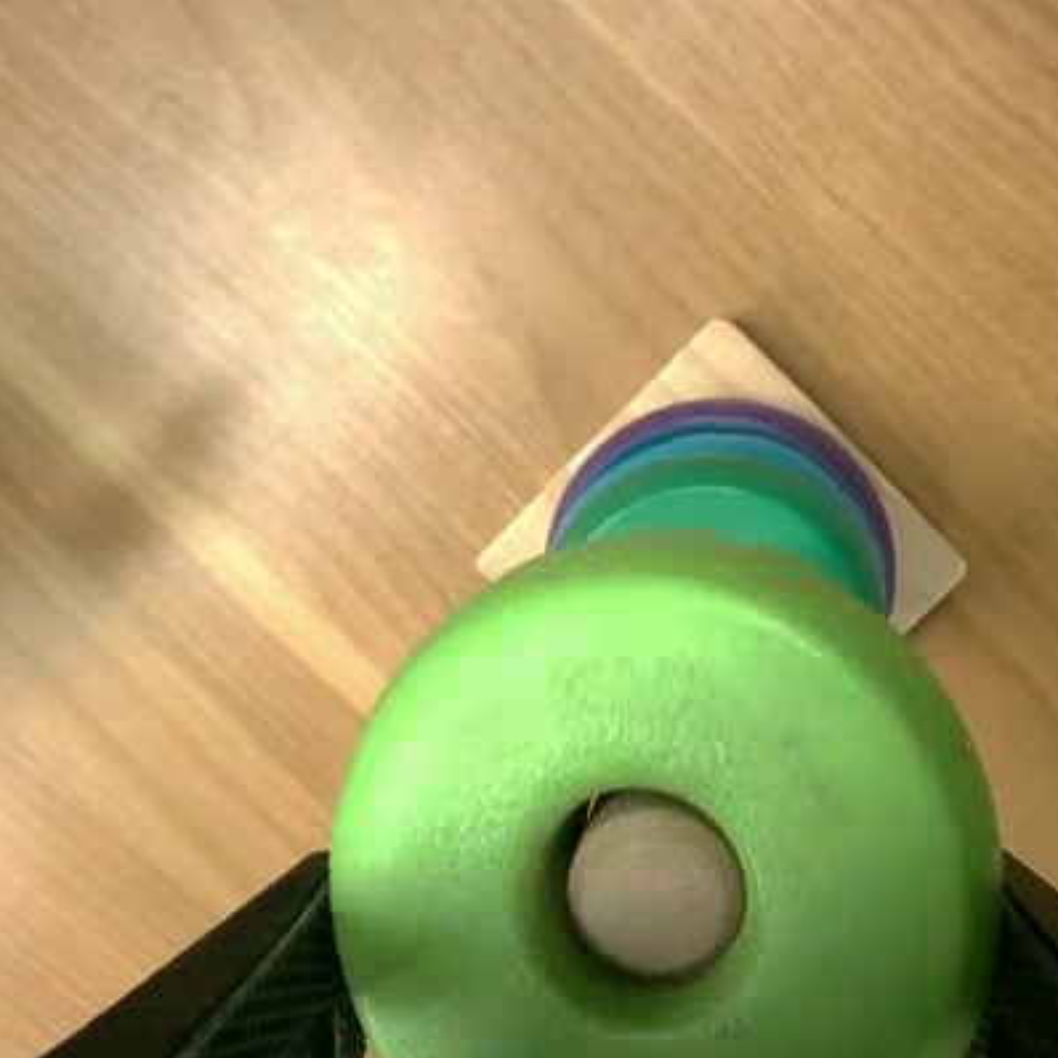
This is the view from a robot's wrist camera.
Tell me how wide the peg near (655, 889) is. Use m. 0.015 meters
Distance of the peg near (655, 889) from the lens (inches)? 3.3 inches
